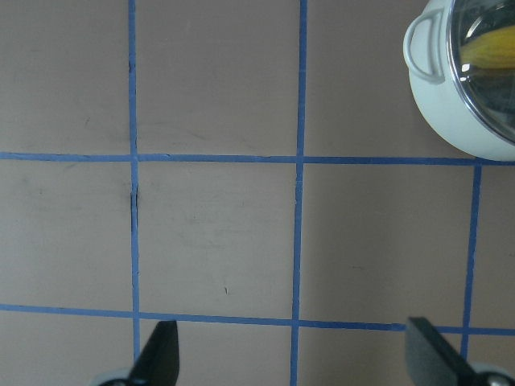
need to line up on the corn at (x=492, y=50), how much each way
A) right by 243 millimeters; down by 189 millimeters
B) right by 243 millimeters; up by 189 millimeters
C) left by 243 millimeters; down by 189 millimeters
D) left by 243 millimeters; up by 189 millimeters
B
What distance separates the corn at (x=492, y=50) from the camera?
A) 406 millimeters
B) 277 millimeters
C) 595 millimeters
A
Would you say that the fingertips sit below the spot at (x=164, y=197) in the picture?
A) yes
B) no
A
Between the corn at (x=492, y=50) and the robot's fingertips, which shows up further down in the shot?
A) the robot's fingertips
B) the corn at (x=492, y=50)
A
